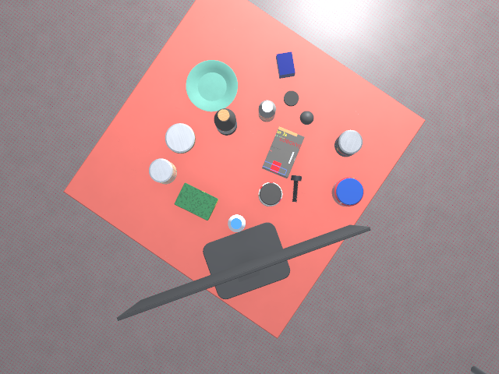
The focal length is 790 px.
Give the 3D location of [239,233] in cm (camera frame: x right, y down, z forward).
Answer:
(-2.8, 13.3, 226.2)

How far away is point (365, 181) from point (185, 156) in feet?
1.71

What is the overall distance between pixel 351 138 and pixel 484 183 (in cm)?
112.7

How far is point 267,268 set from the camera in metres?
2.26

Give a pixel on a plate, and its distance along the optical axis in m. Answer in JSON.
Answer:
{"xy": [211, 86], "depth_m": 2.284}

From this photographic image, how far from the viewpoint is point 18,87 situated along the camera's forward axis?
10.193 ft

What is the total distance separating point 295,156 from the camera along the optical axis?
7.258 feet

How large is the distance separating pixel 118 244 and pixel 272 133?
105.5cm

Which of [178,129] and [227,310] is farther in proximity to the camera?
[227,310]

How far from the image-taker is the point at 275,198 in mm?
2124

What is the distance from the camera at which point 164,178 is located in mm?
2157

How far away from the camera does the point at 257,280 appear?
7.406 ft

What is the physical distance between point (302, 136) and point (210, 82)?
314mm

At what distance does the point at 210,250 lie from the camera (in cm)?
226.1

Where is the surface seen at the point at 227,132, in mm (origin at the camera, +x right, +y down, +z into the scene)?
(-62, -152, 2192)

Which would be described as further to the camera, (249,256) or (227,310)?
(227,310)

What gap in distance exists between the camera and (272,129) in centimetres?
228.2
